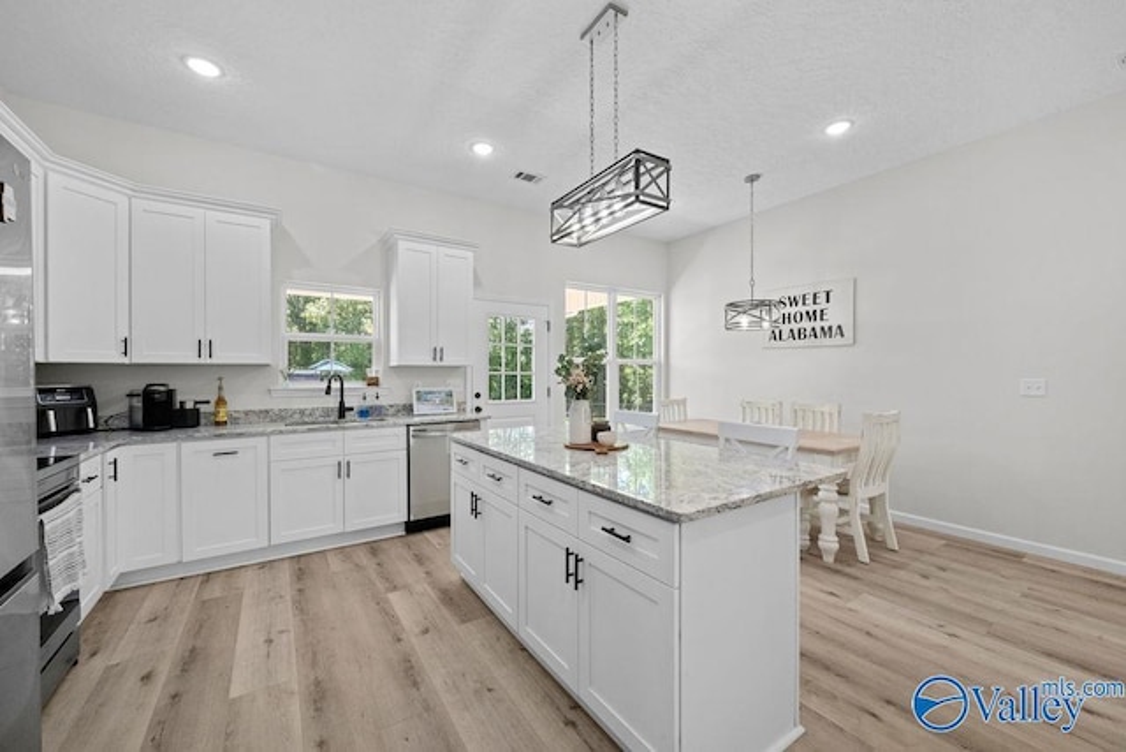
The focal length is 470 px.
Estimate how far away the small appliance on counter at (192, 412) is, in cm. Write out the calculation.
Endpoints: (176, 406), (209, 406)
True span ~ 22.9 cm
Apparent span = 209 - 176 = 33 px
Distance = focal length * true span / apparent span = 470 * 22.9 / 33 = 326.2 cm
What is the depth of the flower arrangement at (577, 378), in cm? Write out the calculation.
Endpoints: (591, 349), (591, 400)
True span ~ 27.1 cm
Apparent span = 400 - 349 = 51 px
Distance = focal length * true span / apparent span = 470 * 27.1 / 51 = 249.7 cm
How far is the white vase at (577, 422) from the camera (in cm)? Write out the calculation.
Endpoints: (579, 399), (579, 444)
True span ~ 24.1 cm
Apparent span = 444 - 399 = 45 px
Distance = focal length * true span / apparent span = 470 * 24.1 / 45 = 251.7 cm
